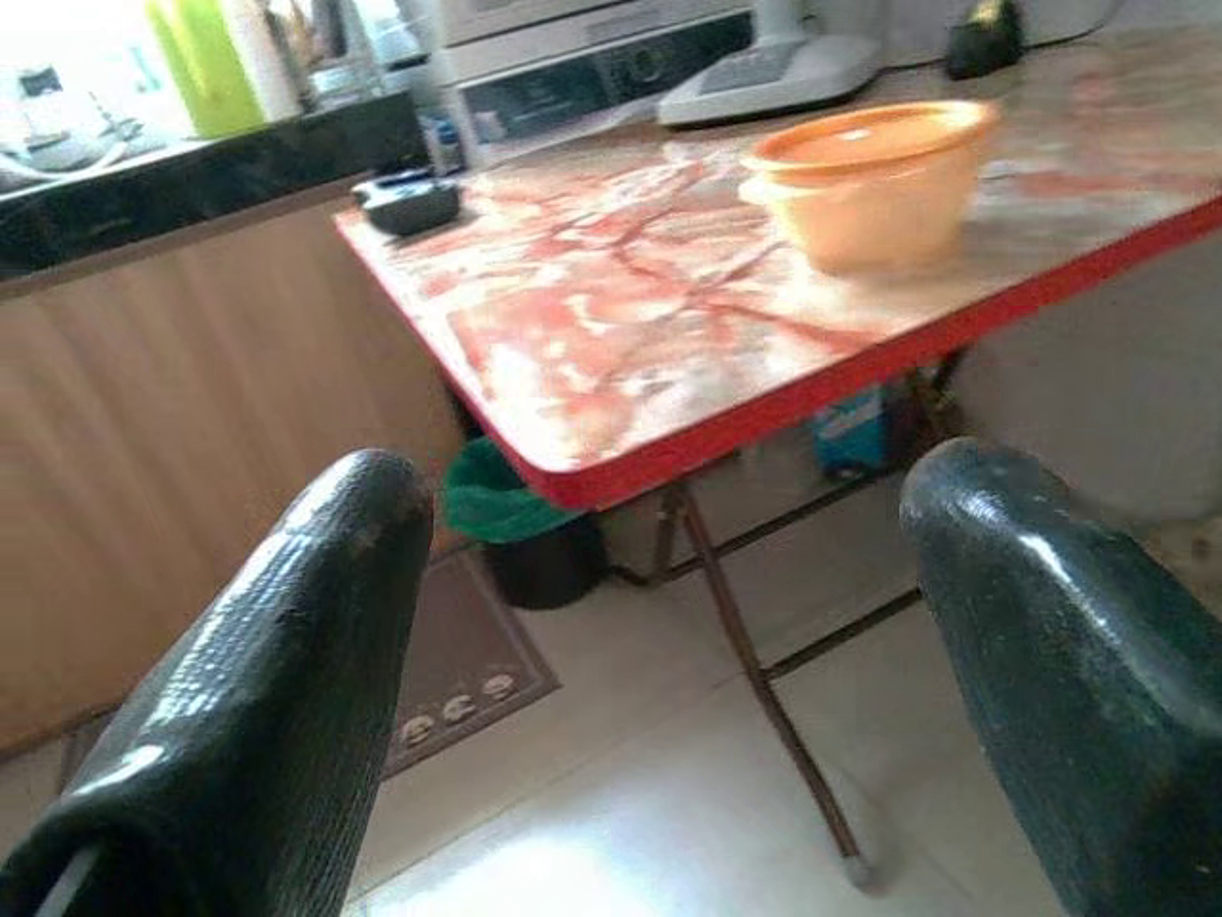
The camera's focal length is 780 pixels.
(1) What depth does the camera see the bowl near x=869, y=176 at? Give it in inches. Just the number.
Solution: 13.9
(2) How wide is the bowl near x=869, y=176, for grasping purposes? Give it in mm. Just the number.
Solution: 111
